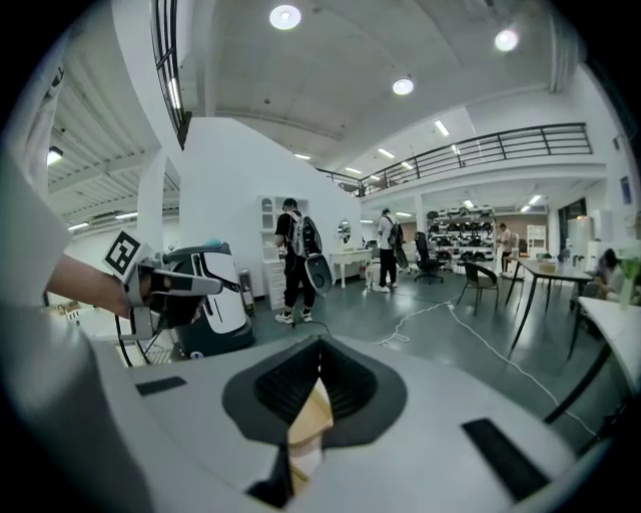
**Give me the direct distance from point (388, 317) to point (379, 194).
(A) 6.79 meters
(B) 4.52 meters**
B

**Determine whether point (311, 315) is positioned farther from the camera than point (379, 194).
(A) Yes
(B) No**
B

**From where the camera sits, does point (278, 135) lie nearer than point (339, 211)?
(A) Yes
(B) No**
B

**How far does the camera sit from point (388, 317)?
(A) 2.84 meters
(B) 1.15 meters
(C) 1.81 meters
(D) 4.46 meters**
C

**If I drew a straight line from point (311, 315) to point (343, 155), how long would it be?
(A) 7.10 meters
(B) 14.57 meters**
A

